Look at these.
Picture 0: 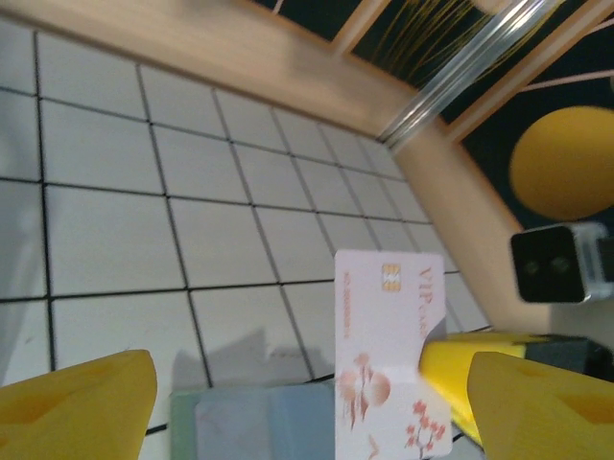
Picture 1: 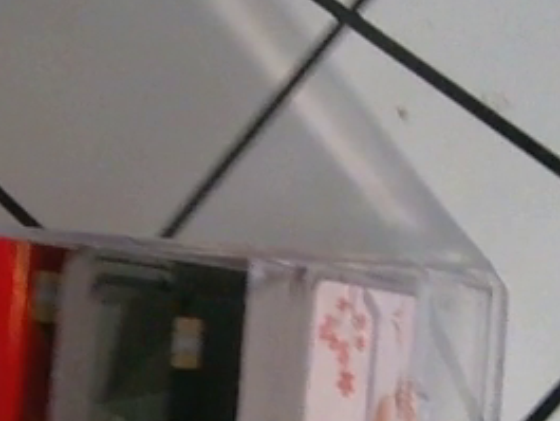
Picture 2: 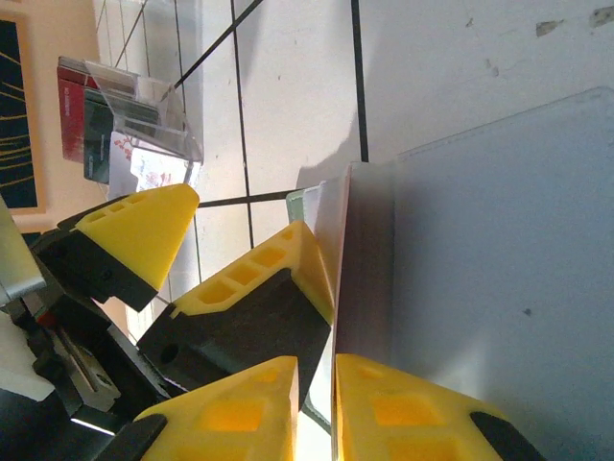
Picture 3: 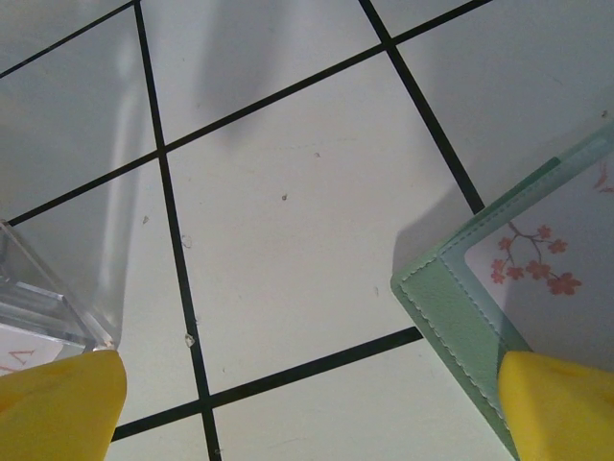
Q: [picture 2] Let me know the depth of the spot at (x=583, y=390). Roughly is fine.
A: 0.09 m
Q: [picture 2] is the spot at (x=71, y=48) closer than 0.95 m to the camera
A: yes
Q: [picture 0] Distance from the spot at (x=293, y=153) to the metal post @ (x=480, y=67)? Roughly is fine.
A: 0.41 m
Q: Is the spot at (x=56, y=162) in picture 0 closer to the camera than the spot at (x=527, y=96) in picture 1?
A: no
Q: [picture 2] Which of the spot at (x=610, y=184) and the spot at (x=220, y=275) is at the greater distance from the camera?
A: the spot at (x=220, y=275)
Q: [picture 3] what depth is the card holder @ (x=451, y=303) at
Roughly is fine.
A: 0.11 m
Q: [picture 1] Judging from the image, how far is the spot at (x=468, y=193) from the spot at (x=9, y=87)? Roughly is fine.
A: 0.13 m
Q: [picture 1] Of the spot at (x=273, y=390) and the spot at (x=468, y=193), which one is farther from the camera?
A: the spot at (x=468, y=193)
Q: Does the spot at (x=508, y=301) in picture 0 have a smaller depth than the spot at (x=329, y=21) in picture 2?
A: no
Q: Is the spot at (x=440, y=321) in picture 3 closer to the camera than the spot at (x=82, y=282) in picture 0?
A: yes
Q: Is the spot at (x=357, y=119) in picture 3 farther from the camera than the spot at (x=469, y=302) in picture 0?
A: no
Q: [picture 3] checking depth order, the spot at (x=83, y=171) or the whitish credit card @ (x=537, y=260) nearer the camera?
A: the whitish credit card @ (x=537, y=260)
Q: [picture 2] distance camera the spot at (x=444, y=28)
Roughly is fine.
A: 0.11 m
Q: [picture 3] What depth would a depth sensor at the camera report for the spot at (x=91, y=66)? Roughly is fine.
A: 0.19 m
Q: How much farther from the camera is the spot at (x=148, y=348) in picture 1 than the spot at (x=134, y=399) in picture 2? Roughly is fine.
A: 0.04 m
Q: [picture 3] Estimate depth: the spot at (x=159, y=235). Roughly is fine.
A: 0.14 m
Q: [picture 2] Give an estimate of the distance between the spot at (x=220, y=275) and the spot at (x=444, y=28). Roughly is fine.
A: 0.10 m
